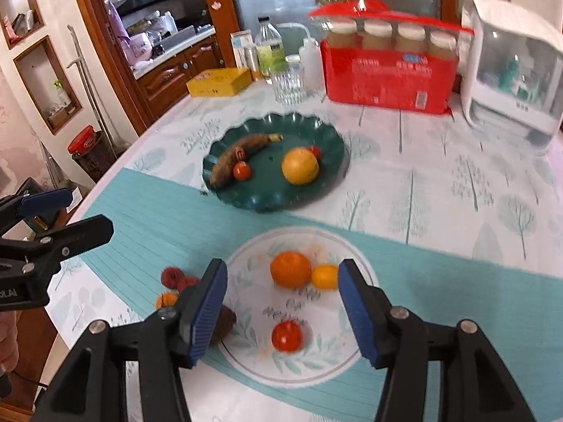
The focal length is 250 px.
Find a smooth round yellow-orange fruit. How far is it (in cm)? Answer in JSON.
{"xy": [289, 268], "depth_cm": 26.7}
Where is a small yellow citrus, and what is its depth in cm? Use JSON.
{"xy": [325, 274], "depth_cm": 26.3}
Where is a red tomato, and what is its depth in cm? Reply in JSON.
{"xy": [286, 335], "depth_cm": 22.7}
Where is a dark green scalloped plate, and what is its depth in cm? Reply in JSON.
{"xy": [266, 191], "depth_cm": 38.3}
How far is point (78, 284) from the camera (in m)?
0.323
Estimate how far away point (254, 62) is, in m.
0.653
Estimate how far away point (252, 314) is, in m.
0.272
